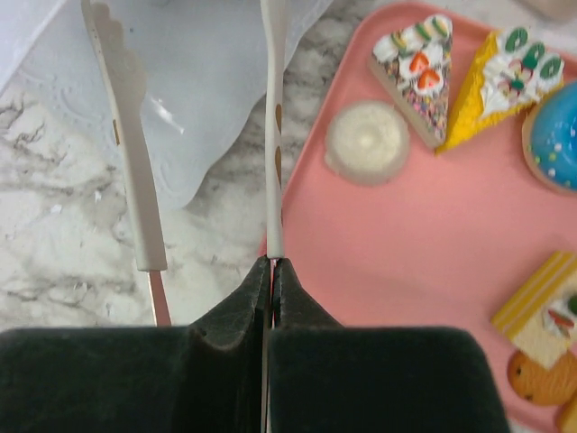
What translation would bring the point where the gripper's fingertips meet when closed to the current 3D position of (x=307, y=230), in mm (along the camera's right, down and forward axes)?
(18, -11, 106)

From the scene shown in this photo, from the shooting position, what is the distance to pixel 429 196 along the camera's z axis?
239 millimetres

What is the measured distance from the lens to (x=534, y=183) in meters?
0.227

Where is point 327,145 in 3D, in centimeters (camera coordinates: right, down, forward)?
(2.4, -4.8, 23.2)

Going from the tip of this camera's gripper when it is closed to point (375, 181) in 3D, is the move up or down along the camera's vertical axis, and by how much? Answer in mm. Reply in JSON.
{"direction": "up", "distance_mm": 44}

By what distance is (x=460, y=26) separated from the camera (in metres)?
0.224

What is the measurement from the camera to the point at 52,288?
30.0 centimetres

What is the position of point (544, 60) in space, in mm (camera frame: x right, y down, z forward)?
(137, -86, 189)

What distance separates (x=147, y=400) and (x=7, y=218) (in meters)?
0.360

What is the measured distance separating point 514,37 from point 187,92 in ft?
0.688

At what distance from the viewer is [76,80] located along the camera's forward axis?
0.281 m

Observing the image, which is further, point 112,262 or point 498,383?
point 112,262

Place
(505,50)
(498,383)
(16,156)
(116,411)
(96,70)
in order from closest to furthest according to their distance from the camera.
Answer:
(116,411) → (505,50) → (498,383) → (96,70) → (16,156)

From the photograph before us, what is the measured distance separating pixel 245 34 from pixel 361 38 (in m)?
0.082

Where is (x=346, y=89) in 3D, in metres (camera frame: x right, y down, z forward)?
(0.038, -0.089, 0.243)

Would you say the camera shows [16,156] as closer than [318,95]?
No

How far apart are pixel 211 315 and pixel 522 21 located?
0.264 meters

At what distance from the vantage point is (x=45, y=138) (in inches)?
11.50

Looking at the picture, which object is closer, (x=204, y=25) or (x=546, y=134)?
(x=546, y=134)

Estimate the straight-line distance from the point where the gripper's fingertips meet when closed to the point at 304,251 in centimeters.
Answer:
10.9

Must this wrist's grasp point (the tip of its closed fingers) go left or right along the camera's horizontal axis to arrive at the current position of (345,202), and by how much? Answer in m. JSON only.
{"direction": "right", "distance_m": 0.044}

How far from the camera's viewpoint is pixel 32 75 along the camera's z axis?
0.949 feet

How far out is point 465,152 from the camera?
23.4 centimetres

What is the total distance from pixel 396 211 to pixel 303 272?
0.258 ft

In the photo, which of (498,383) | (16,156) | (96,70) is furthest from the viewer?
(16,156)

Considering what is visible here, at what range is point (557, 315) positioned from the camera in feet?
0.650

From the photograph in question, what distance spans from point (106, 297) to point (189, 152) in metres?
0.142
